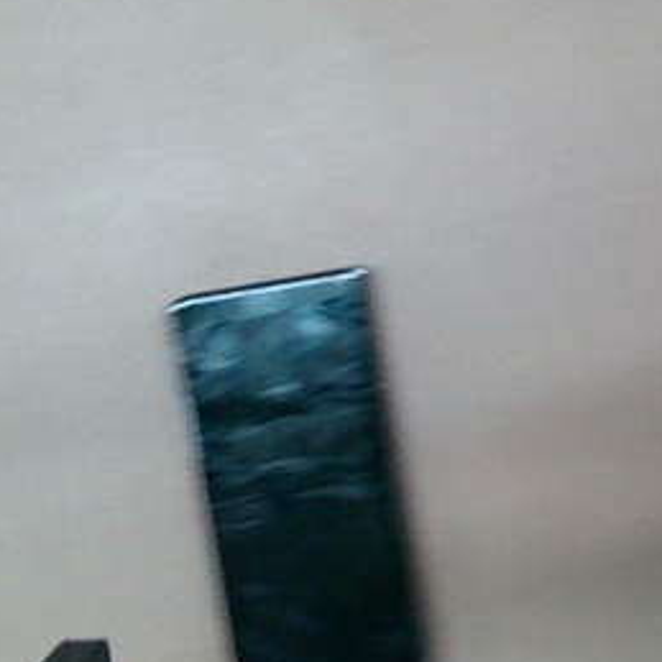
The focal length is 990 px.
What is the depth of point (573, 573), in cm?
36.3
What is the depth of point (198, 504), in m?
0.366
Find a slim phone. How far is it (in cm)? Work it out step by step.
Location: (279, 361)
Opposite edges: (211, 510), (398, 479)
Span in the image = √((398 - 211)² + (510 - 479)²) = 190 px
Actual span ≈ 7.1 cm
Depth = focal length · actual span / span in the image = 990 · 7.1 / 190 = 37.0 cm
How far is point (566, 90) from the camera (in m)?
0.353
